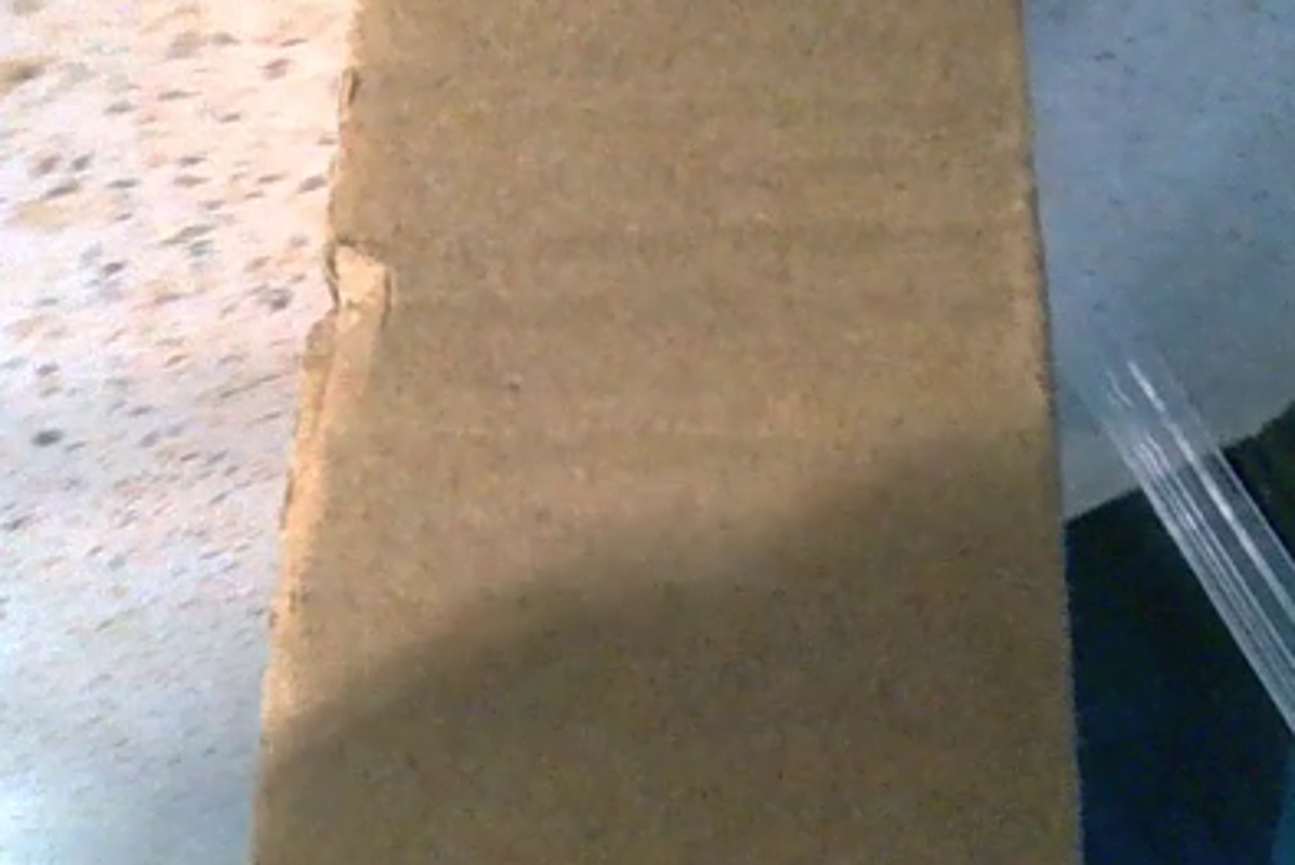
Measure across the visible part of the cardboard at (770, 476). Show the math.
Actual size ≈ 3.7 cm
Opposite edges: (294, 476), (1056, 476)
Size in pixels = 1056 − 294 = 762 px
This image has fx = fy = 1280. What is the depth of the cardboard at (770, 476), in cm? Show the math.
Depth = focal length × actual size / size in pixels = 1280 × 3.7 / 762 = 6.2 cm
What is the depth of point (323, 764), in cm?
6.0
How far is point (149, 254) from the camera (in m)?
0.142
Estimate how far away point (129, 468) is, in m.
0.185
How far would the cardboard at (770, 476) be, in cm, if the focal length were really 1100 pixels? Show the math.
Depth = focal length × actual size / size in pixels = 1100 × 3.7 / 762 = 5.3 cm
